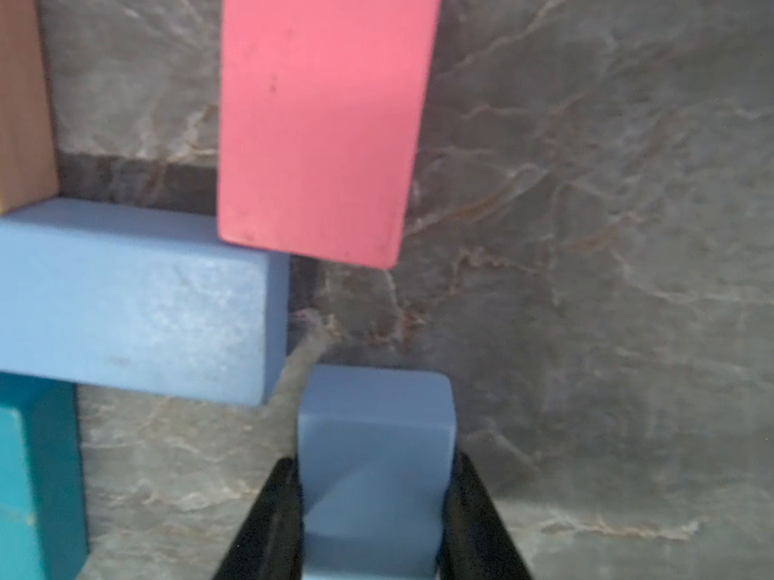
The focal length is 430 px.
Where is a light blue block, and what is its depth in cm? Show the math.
Location: (86, 292)
Edges: (87, 382), (110, 205)
Span in pixels = √((110 - 87)² + (382 - 205)²) = 178 px
True span ≈ 3.1 cm
Depth = focal length × true span / span in pixels = 430 × 3.1 / 178 = 7.5 cm
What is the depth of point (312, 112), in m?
0.061
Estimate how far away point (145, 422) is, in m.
0.101
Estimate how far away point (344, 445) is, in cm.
8.0
